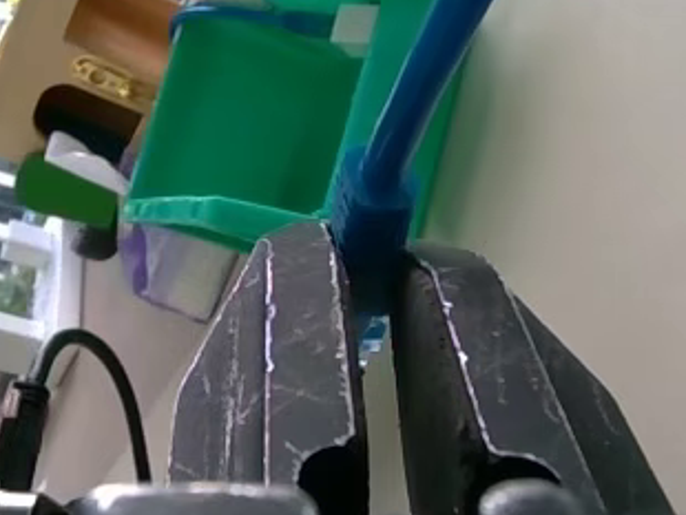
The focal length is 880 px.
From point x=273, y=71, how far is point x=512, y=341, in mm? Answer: ~332 millimeters
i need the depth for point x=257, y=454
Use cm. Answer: ~6.5 centimeters
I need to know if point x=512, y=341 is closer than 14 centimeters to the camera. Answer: yes
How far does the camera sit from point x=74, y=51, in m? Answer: ~0.480 meters
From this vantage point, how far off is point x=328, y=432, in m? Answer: ~0.065 meters
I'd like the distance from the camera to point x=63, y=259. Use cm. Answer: ~74.5 centimeters
